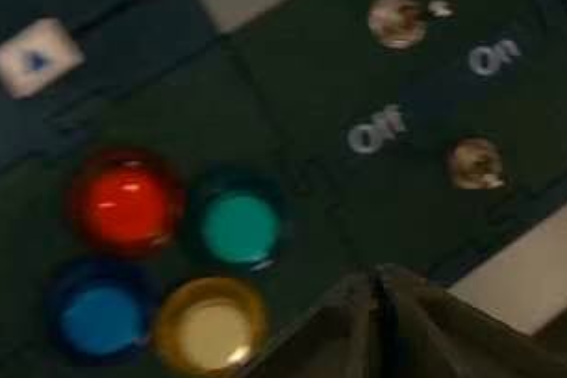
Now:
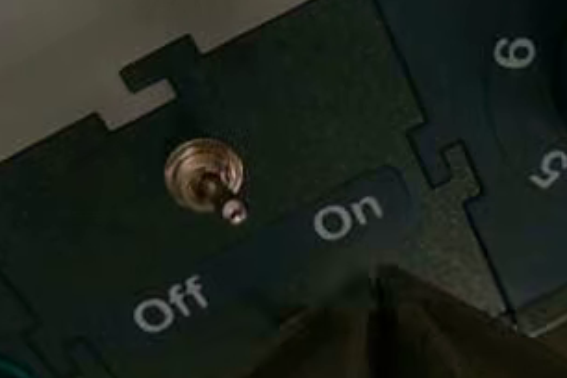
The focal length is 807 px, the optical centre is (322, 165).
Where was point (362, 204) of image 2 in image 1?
[502, 46]
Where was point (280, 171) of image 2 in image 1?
[447, 18]
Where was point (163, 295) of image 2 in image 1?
[370, 121]
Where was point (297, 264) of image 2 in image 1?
[462, 95]
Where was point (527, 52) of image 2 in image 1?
out of view
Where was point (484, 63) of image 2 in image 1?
out of view
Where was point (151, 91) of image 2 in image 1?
out of view
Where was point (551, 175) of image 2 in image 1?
out of view
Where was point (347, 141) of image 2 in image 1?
out of view
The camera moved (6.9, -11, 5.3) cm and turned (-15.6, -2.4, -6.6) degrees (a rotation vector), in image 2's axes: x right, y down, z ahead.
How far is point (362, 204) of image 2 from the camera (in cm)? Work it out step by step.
Same point in image 1: (502, 46)
Lens distortion: small
Corrected for the turn = (502, 46) rotated by (15.6, 2.4, 6.6) degrees = (581, -170)
Shift in y = -170 - 204 = -374 px
Pixels from centre = -170 - 165 = -335 px
Depth = (focal length * move down - pixels from centre * move ahead) / shift = (807 * (-11) - (-335) * 5.3) / (-374) = (-8877 - (-1775.5)) / (-374) = -7101.5 / (-374) = 19.0 cm
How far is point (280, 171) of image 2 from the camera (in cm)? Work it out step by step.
Same point in image 1: (447, 18)
Lens distortion: small
Corrected for the turn = (447, 18) rotated by (15.6, 2.4, 6.6) degrees = (526, -209)
Shift in y = -209 - 171 = -380 px
Pixels from centre = -209 - 165 = -374 px
Depth = (focal length * move down - pixels from centre * move ahead) / shift = (807 * (-11) - (-374) * 5.3) / (-380) = (-8877 - (-1982.2)) / (-380) = -6894.8 / (-380) = 18.1 cm
